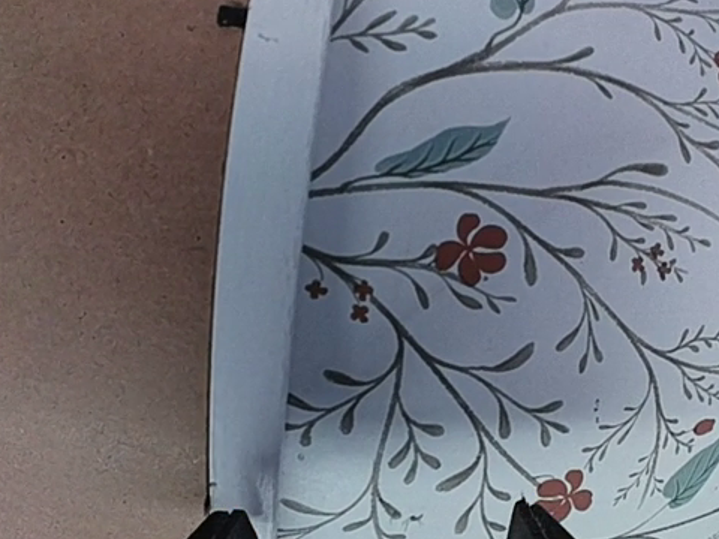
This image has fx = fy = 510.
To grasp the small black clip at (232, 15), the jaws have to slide left.
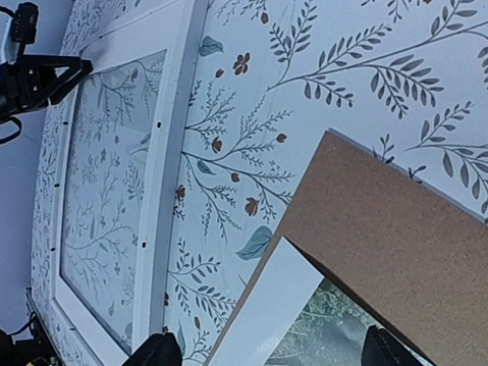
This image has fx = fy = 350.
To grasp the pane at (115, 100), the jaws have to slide left.
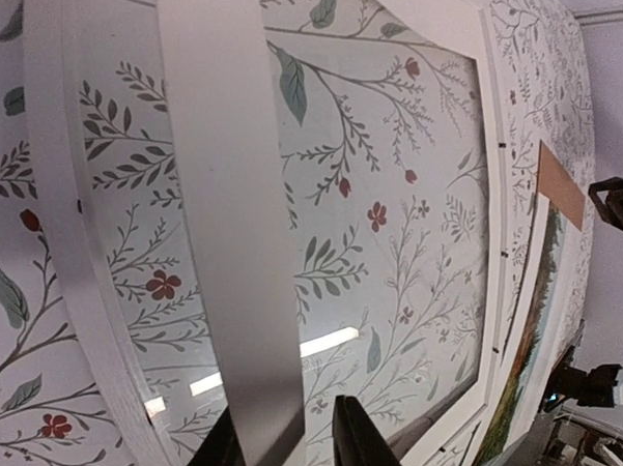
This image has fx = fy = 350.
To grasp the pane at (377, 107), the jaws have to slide right.
